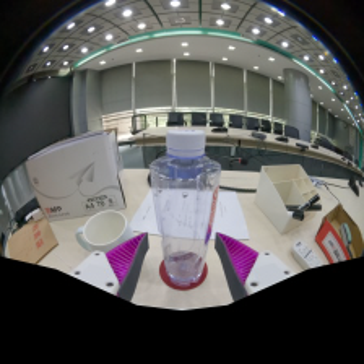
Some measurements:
measured depth of point column 278, row 88 = 4.05m
point column 251, row 230/point column 80, row 108 closer to camera = Point column 251, row 230
point column 158, row 101 z-depth = 4.29m
point column 122, row 180 distance from point column 80, row 108 = 4.44m
point column 257, row 108 z-depth = 4.58m
point column 122, row 180 or point column 88, row 238 nearer camera = Point column 88, row 238
